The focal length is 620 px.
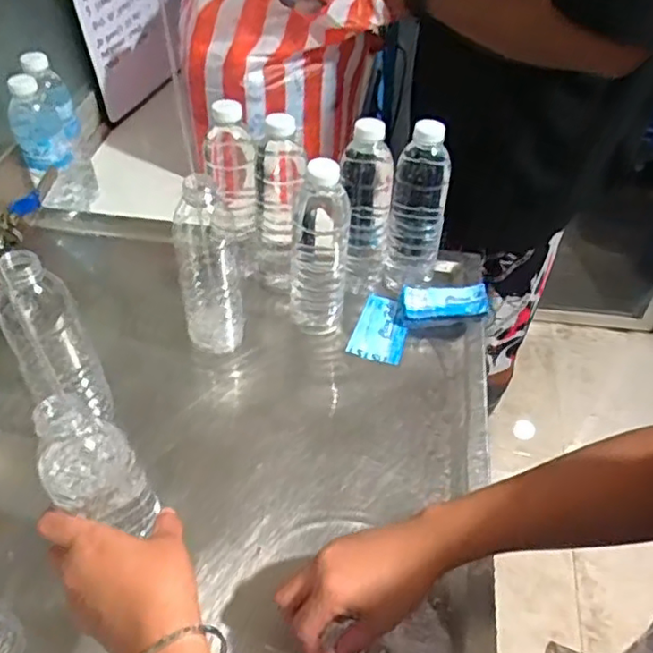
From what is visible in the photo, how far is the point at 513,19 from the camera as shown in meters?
0.700

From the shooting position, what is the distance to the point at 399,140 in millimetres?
1645

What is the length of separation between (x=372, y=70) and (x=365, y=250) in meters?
0.870

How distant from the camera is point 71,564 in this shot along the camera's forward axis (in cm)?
39.0

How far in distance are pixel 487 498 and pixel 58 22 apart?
3.060 ft

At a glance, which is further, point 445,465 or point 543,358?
point 543,358

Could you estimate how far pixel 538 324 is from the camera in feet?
6.408

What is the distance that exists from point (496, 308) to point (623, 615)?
0.826m

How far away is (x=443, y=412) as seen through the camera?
65.3 cm

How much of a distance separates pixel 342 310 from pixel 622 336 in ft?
5.042

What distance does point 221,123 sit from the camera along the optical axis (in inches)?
26.69

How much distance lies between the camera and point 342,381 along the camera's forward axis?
2.253ft

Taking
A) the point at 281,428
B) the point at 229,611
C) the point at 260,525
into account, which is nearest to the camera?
the point at 229,611

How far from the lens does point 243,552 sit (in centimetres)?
55.1

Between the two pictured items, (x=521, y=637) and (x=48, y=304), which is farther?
(x=521, y=637)

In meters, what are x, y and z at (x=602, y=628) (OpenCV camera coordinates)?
(0.621, 0.679, 1.334)

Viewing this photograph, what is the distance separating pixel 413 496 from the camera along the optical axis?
583 mm

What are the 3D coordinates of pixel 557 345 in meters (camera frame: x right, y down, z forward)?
(0.730, 0.062, 1.920)

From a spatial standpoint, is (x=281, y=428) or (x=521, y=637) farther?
(x=521, y=637)

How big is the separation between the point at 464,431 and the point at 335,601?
0.849 feet

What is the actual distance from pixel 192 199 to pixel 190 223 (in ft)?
0.173

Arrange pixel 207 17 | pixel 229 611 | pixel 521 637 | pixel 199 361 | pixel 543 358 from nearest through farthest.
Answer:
pixel 229 611
pixel 199 361
pixel 207 17
pixel 521 637
pixel 543 358

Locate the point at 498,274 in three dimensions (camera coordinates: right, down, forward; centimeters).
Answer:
(29.3, -8.8, 104.6)
